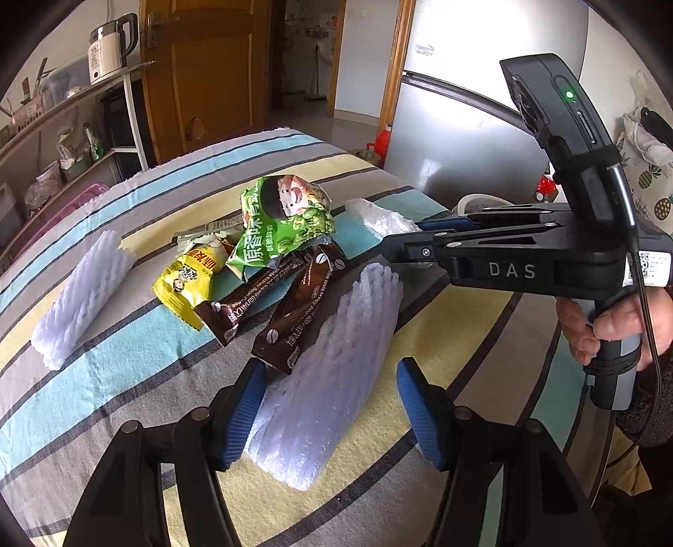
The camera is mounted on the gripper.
- i need the depth for point (x=215, y=386)
- 5in
- How far does point (x=382, y=107) lie from the point of view of this shot?
- 40in
- How far back from the lens is point (x=481, y=113)?
- 19in
- What's the camera depth reading for point (x=148, y=227)?
- 7in
- I wonder if point (x=324, y=101) is further away from the camera than point (x=393, y=138). True or false?
- true
